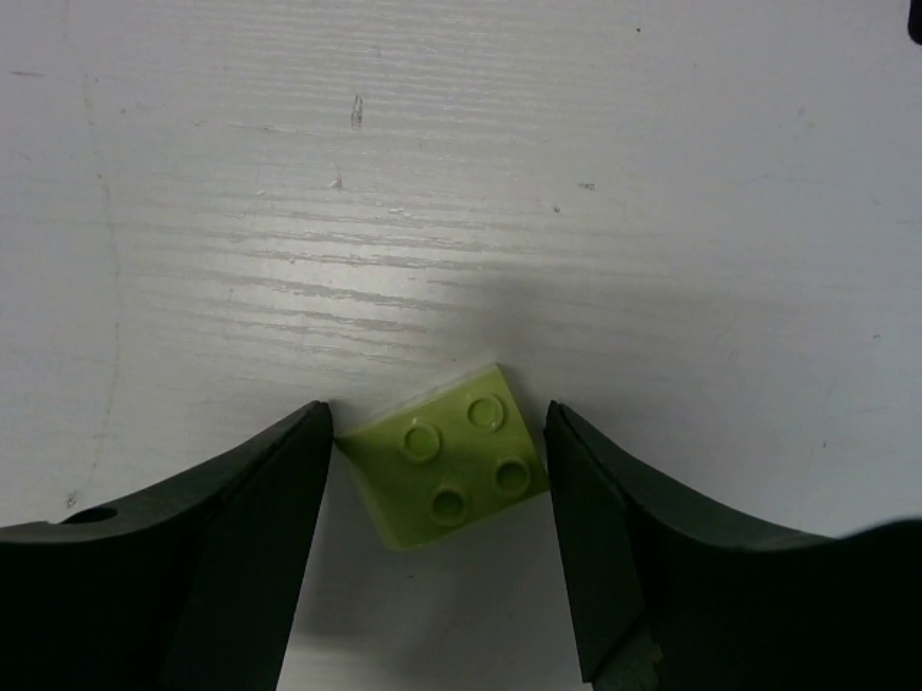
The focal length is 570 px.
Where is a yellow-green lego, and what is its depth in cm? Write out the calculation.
Pixel: (450, 458)
Endpoints: (363, 499), (526, 424)
Span in the image = √((526 - 363)² + (499 - 424)²) = 179 px
Real span ≈ 4.3 cm
Depth = focal length · real span / span in the image = 570 · 4.3 / 179 = 13.7 cm
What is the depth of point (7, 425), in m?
0.15
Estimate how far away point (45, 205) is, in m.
0.15
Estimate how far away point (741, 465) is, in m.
0.15
